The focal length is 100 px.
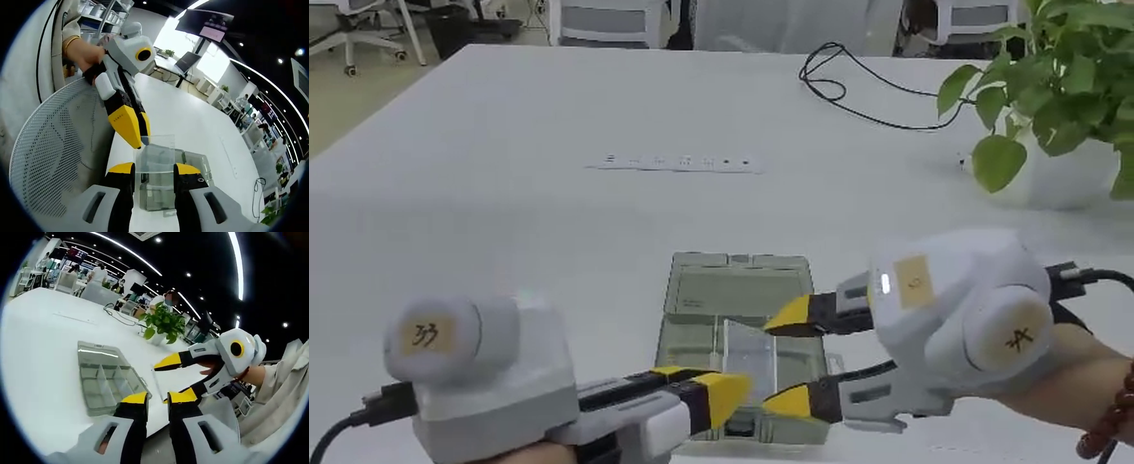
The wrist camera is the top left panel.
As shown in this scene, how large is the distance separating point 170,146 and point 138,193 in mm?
160

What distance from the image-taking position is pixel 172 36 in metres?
3.41

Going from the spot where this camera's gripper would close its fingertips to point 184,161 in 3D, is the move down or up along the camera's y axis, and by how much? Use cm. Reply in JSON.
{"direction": "down", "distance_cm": 5.9}

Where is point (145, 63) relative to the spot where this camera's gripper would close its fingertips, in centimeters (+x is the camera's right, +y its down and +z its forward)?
(-2.0, -15.6, 3.5)

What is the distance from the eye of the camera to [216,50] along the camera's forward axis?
356.6cm

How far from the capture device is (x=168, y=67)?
79.8 cm

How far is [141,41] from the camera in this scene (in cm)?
11.8

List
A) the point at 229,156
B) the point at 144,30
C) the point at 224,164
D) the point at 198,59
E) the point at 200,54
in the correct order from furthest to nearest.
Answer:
the point at 200,54 → the point at 144,30 → the point at 198,59 → the point at 229,156 → the point at 224,164

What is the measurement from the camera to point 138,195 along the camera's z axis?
178mm

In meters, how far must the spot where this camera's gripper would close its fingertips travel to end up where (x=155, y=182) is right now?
0.14

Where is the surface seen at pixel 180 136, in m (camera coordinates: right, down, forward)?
(0.102, 0.071, 0.392)

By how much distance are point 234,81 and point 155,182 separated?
6.39 m

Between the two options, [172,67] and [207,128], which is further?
[172,67]

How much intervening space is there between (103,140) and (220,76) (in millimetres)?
5827

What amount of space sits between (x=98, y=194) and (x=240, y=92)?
697.7 cm

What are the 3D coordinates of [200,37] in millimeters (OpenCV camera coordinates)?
(2097, -3684, 3258)

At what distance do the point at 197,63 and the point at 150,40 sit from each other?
5.11 meters

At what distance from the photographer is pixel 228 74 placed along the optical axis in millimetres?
4090

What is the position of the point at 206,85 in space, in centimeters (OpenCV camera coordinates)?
(235.7, -151.3, 403.9)

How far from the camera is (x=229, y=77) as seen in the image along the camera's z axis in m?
4.15

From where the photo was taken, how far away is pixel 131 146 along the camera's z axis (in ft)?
0.88

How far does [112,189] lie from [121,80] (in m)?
0.15

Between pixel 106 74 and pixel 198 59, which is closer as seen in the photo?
pixel 106 74

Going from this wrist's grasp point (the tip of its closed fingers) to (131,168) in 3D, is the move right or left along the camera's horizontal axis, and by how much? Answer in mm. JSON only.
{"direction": "left", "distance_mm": 27}

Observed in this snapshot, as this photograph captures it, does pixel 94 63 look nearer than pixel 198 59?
Yes

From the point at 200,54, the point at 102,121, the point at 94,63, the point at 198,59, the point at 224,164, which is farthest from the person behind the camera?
the point at 200,54

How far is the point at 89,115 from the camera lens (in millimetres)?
199
